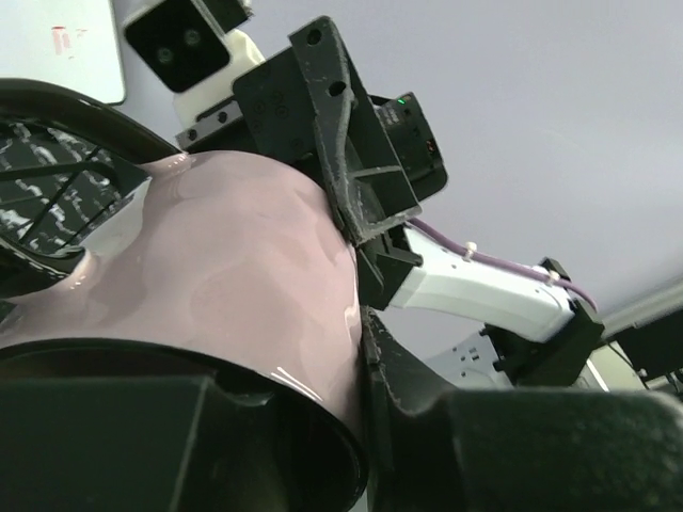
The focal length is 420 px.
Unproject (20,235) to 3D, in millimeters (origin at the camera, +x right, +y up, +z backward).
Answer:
(-351, 27, -448)

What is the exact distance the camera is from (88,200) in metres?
0.554

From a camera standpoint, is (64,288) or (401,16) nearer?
(64,288)

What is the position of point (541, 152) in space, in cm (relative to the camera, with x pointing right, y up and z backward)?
(31.3, 17.0, -65.1)

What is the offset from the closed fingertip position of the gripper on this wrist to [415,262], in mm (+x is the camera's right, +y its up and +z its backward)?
(59, 17, -179)

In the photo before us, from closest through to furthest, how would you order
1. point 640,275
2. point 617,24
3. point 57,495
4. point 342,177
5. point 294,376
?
1. point 57,495
2. point 294,376
3. point 342,177
4. point 617,24
5. point 640,275

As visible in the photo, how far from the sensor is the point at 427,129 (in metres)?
0.267

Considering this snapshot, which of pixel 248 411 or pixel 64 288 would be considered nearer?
pixel 248 411

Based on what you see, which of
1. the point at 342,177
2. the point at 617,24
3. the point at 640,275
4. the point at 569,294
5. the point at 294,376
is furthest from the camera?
the point at 640,275

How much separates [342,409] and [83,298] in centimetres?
5.7

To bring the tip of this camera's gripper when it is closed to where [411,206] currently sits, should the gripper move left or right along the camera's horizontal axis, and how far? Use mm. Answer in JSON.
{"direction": "right", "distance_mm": 32}

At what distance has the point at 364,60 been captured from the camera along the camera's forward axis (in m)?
0.643

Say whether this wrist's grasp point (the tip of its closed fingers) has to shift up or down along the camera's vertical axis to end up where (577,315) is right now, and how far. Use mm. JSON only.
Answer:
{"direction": "down", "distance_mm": 34}

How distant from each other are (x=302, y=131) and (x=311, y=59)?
1.28 inches

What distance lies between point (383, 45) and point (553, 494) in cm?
69.6

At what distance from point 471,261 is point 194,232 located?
315 millimetres

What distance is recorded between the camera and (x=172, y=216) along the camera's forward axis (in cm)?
9.8

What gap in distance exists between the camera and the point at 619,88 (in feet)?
1.986

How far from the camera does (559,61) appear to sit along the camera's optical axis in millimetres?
598

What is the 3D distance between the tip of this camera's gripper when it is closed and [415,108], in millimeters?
172

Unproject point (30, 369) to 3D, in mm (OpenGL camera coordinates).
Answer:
(-65, -23, -86)

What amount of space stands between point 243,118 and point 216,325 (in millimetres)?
162

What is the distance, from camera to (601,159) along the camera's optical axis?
2.114 feet

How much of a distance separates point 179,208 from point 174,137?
73.4 centimetres

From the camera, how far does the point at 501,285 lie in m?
0.371

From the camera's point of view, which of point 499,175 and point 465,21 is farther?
point 499,175

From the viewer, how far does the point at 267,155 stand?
0.669 ft
